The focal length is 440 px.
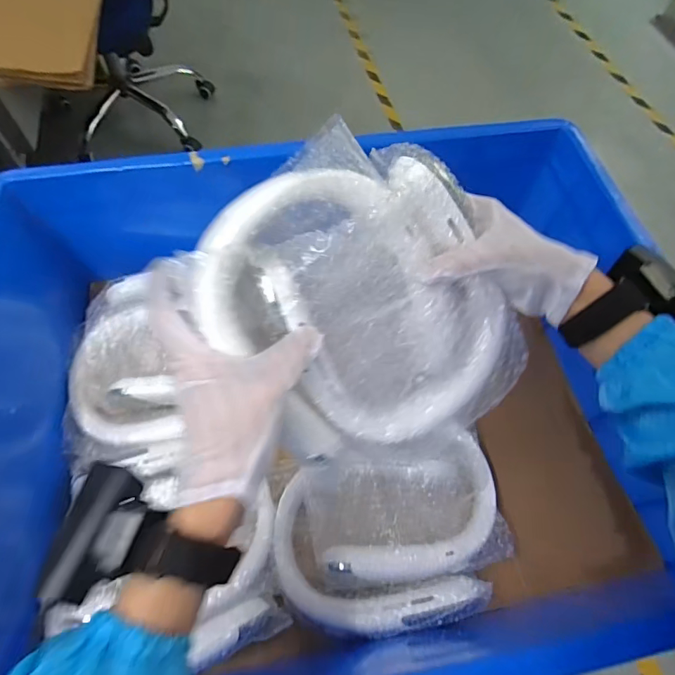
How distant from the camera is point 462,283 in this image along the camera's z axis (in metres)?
0.346

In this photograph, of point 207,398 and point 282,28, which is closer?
point 207,398

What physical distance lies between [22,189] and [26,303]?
139 mm

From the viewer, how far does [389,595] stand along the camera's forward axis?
450mm

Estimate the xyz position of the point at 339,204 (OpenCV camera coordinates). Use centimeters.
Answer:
(0.1, -9.1, 30.5)

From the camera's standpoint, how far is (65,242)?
577mm

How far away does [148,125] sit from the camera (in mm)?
1667

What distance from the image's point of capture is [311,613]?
0.441 m

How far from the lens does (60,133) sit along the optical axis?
5.085 ft

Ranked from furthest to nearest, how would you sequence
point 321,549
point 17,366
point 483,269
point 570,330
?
point 17,366 → point 321,549 → point 570,330 → point 483,269

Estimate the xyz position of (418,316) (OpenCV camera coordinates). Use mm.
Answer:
(62, -17, 342)

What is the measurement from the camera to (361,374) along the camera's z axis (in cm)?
34.6

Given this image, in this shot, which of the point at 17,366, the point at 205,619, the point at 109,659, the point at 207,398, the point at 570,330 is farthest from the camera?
the point at 17,366

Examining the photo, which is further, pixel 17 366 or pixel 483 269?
pixel 17 366

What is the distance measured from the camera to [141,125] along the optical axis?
164.5cm

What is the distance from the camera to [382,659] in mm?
410

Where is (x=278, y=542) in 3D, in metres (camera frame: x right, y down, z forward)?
(-0.064, 0.222, 0.483)

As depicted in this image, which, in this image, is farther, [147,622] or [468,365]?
[468,365]

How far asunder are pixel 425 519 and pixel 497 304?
263mm

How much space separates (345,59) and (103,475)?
6.832 feet

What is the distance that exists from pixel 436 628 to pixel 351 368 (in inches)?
11.24

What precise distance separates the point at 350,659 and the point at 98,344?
46.8cm

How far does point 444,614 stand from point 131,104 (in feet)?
5.914
